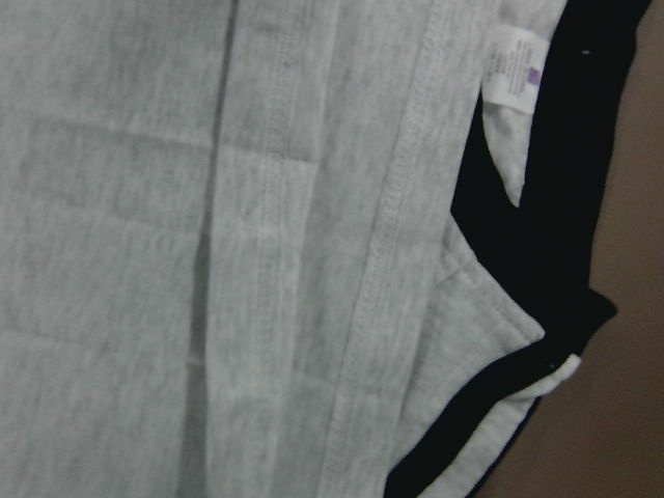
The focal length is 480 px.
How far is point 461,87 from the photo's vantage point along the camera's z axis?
0.157 m

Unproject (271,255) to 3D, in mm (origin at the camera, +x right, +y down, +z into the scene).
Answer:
(-20, 3, 154)

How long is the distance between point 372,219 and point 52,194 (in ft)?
0.327

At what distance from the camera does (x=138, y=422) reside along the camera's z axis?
149 mm

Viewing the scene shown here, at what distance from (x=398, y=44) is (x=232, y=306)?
10.0 cm

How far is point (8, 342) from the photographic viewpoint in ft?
0.475

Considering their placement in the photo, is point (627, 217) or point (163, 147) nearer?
point (163, 147)

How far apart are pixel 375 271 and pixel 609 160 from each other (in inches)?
3.65

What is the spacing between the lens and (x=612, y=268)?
17.0 centimetres

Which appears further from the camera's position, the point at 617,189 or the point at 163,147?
the point at 617,189

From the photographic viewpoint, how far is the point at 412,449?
0.517ft

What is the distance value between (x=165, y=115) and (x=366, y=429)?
0.388ft

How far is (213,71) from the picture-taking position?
0.149 meters

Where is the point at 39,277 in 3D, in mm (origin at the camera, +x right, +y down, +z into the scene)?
(-90, 9, 146)

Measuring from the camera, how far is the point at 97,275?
0.485 ft

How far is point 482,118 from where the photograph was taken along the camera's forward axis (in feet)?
0.535
